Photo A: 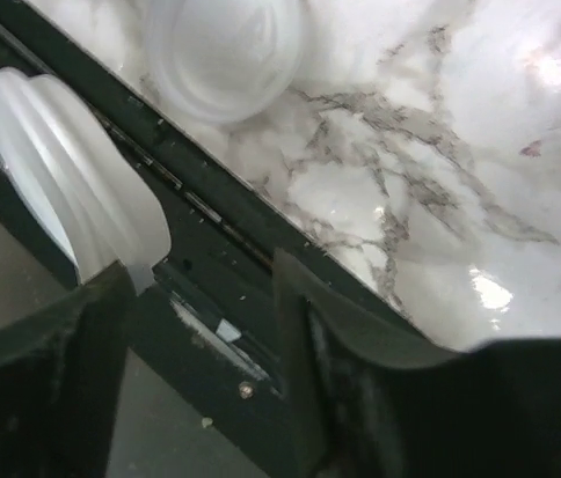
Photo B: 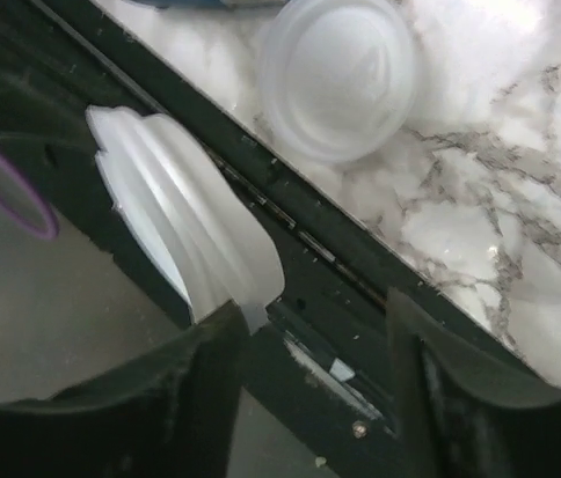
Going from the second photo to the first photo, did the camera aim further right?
yes
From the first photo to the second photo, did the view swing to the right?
no
